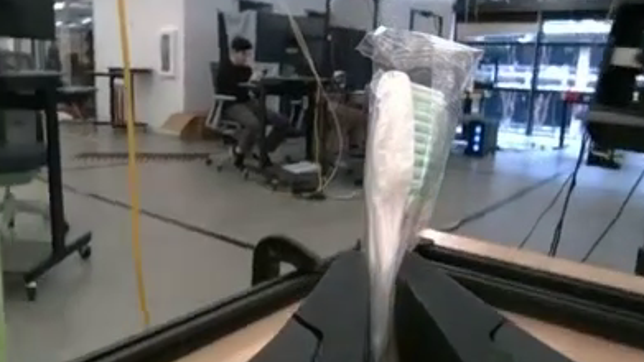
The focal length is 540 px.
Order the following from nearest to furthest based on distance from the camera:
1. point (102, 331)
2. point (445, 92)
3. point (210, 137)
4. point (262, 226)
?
point (445, 92), point (102, 331), point (262, 226), point (210, 137)

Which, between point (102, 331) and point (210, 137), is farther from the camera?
point (210, 137)

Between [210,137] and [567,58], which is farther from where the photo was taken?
[210,137]

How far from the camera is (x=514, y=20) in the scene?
5.355 meters

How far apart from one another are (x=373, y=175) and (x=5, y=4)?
2472mm

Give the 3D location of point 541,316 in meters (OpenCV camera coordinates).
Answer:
(0.183, 0.113, 0.441)

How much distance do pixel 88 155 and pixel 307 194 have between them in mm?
2359

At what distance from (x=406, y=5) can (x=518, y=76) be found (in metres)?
1.371

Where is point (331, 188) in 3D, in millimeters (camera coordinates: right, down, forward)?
(88, 65, 4700)

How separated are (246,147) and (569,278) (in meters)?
4.623

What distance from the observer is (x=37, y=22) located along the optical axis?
7.154ft

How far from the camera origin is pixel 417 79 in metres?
0.115

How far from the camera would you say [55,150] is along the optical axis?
245.4cm

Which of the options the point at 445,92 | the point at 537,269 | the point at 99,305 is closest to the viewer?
the point at 445,92

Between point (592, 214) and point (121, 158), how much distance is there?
14.261 ft

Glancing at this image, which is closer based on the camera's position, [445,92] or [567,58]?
[445,92]

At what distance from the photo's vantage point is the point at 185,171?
202.68 inches

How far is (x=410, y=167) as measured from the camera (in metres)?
0.105

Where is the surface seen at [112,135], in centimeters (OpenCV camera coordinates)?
(-235.2, -51.0, 602.7)

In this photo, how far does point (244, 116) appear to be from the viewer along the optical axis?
490.6 centimetres

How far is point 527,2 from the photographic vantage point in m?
5.277

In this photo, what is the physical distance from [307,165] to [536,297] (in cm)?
426.8

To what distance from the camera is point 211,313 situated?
39.4 cm
